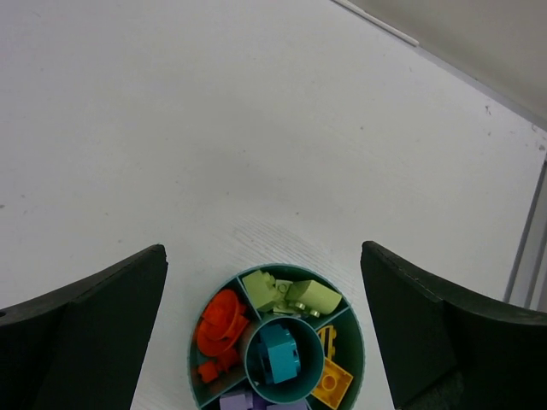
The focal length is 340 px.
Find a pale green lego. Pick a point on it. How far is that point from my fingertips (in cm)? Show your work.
Where the fingertips would meet: pixel (263, 251), depth ≈ 14.9 cm
Pale green lego: pixel (310, 295), depth ≈ 29.3 cm
Forward = object depth - fingertip depth = 29.3 - 14.9 = 14.4 cm
Right of the fingertips ≈ 3.6 cm
Down from the fingertips ≈ 5.7 cm
Distance = √(forward² + right² + down²) = √(14.4² + 3.6² + 5.7²) = 15.9 cm
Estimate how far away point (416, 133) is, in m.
0.472
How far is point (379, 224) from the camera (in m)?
0.427
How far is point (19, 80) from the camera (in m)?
0.398
